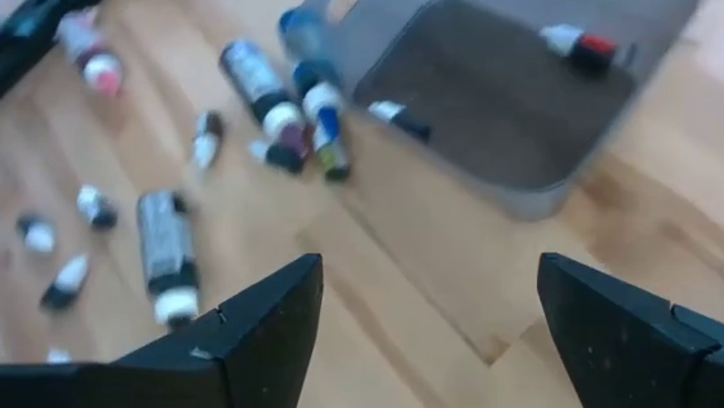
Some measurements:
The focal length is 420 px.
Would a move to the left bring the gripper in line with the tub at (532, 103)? Nope
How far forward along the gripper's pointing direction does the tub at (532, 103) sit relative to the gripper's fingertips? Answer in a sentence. Along the tool axis, the tub at (532, 103) sits beyond the tool tip by 7.6 inches.
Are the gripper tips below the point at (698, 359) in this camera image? Nope.
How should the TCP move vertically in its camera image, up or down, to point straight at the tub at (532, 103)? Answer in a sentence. To aim directly at the tub at (532, 103), the end effector must shift, in its own camera frame, up.
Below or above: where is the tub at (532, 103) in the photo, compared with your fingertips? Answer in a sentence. In the photo, the tub at (532, 103) is above the fingertips.
